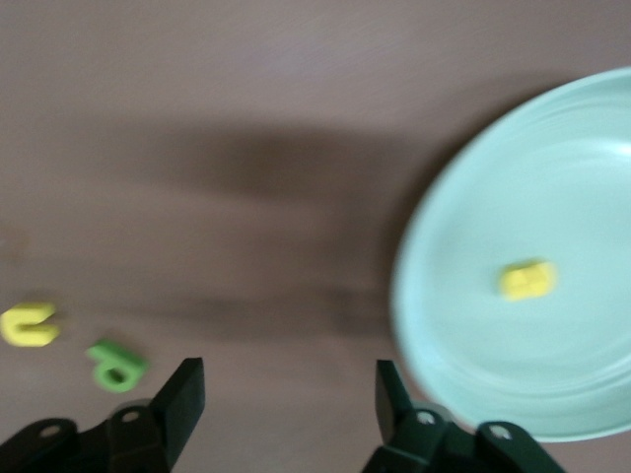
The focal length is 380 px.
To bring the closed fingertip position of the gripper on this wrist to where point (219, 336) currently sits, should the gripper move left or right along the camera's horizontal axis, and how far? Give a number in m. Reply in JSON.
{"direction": "left", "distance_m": 0.046}

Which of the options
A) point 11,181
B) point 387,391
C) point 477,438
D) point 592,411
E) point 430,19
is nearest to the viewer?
point 477,438

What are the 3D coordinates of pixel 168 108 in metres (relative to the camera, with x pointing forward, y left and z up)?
(0.181, 0.071, 0.062)

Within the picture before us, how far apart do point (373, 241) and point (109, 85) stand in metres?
0.15

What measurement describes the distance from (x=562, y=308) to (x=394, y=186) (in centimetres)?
12.1

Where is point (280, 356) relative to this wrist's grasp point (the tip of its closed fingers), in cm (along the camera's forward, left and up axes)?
(6.2, 1.1, -1.0)

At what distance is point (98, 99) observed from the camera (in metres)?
0.18

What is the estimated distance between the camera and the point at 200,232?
20.1cm

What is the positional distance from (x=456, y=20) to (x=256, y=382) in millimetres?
220

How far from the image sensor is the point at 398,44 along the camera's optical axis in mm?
173

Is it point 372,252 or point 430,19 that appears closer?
point 430,19

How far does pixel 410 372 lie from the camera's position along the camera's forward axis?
9.08 inches

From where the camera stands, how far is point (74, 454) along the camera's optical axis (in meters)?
0.10

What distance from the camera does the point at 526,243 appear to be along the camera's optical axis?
0.20 metres

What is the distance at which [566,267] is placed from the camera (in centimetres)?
20.7

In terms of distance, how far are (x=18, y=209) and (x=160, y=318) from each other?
0.09 m

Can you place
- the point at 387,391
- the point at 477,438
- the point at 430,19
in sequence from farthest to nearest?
the point at 430,19 > the point at 387,391 > the point at 477,438

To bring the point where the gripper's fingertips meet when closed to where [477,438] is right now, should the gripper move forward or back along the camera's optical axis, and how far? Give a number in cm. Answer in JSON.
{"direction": "back", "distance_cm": 5.6}

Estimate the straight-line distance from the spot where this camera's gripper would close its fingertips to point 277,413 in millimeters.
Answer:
92

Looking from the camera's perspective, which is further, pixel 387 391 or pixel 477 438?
pixel 387 391

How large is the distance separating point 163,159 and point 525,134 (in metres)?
0.18

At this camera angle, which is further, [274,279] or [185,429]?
[274,279]

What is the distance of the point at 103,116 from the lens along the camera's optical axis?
182 millimetres

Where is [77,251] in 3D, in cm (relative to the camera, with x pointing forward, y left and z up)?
(20.3, 12.9, -0.7)

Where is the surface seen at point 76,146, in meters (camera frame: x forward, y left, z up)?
(0.186, 0.119, 0.045)

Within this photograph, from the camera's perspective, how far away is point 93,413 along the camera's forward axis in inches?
9.37

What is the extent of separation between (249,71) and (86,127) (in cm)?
8.4
